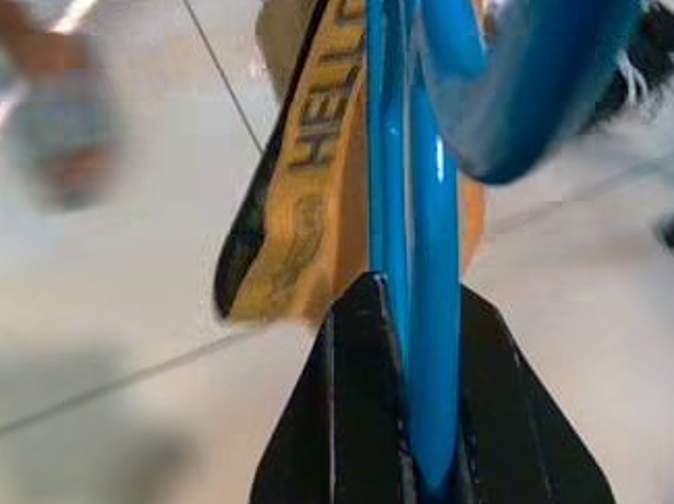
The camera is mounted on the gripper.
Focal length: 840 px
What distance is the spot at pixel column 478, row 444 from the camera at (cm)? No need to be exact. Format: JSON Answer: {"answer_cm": 7}
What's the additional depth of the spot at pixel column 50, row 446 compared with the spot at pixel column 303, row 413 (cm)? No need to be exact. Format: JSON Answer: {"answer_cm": 81}
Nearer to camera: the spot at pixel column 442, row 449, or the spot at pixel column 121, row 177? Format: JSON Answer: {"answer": "spot at pixel column 442, row 449"}
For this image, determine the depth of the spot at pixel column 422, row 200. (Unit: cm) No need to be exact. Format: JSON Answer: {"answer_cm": 7}
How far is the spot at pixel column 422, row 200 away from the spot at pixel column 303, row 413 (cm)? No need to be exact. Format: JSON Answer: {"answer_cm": 2}
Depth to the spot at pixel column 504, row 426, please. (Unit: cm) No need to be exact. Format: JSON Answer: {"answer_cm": 7}
